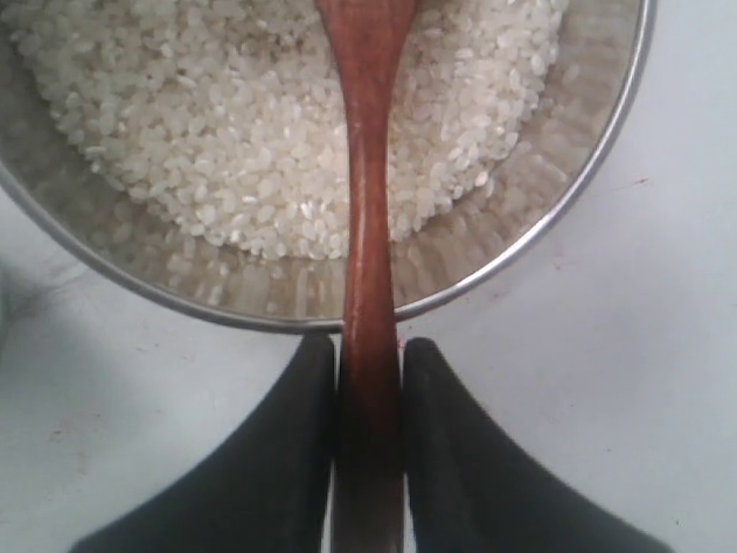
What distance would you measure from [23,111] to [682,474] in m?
0.252

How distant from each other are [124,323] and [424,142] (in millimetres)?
112

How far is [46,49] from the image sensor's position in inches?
4.75

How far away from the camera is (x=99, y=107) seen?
128 millimetres

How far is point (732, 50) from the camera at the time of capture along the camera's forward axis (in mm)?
197

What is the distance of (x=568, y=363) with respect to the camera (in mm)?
214

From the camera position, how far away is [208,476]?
0.243ft

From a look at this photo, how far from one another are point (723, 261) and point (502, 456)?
0.179 m

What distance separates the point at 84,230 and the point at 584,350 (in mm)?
172

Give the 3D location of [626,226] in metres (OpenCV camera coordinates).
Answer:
(0.092, -0.018, 0.206)

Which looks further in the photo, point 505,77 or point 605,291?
point 605,291

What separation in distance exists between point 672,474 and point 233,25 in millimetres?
227

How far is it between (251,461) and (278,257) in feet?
0.234

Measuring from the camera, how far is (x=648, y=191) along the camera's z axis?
20.4 cm

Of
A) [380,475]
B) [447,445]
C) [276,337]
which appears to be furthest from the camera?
[276,337]

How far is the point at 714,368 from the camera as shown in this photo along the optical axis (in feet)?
0.738

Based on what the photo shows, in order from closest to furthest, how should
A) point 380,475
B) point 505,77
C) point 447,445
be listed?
point 447,445, point 380,475, point 505,77

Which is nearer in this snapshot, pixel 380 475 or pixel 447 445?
pixel 447 445

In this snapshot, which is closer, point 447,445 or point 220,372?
point 447,445

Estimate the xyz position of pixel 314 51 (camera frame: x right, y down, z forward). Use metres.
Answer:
(-0.013, -0.055, 0.140)

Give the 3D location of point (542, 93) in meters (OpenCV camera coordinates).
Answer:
(0.046, -0.048, 0.150)

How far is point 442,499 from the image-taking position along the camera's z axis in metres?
0.069

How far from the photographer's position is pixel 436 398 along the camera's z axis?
0.307 feet
